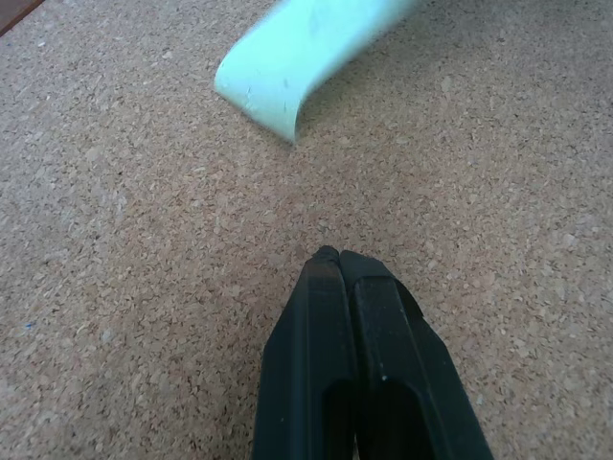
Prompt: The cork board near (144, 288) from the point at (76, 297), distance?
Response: 0.8 in

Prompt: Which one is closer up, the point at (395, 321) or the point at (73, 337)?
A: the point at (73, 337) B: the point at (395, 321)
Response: B

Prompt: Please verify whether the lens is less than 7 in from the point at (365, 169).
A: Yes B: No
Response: A

